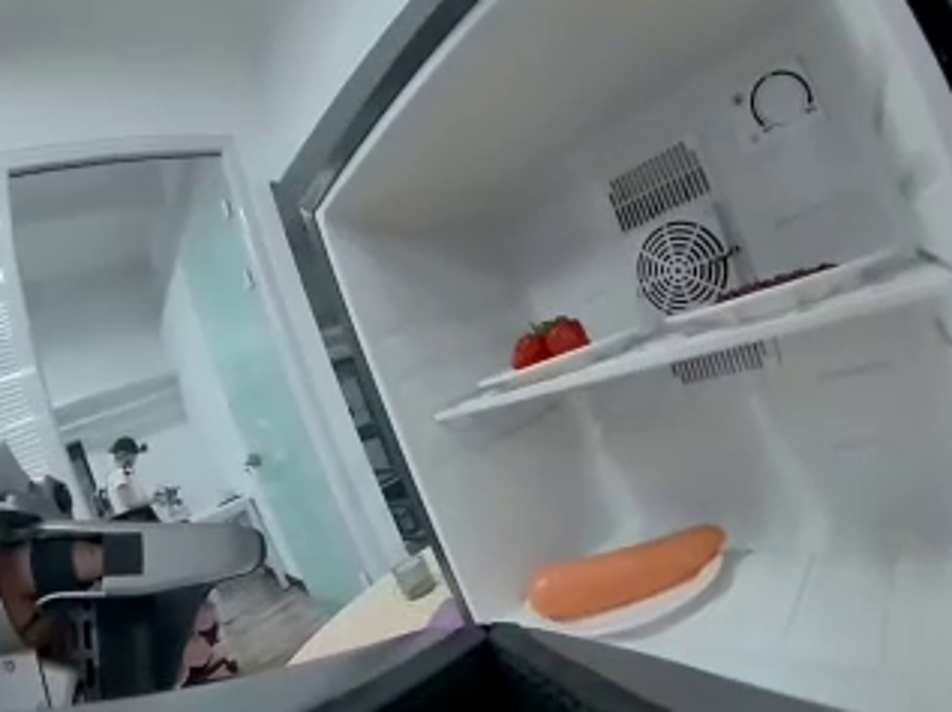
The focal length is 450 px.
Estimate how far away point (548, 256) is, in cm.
42.2
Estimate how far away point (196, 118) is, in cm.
144.1
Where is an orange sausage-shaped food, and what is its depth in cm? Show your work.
Pixel: (608, 581)
Endpoints: (529, 601), (718, 551)
Size in the image = √((718 - 529)² + (601 - 551)²) = 196 px
Real size ≈ 16.2 cm
Distance from the camera = focal length · real size / size in the image = 450 · 16.2 / 196 = 37.2 cm
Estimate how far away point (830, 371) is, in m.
0.293
